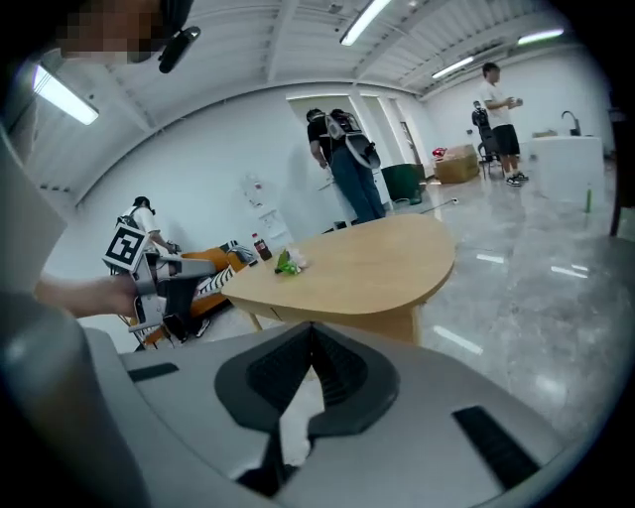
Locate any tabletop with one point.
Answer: (367, 263)
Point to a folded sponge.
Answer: I don't see any folded sponge in this image.
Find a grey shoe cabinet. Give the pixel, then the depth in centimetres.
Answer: No grey shoe cabinet in view, so I can't say.
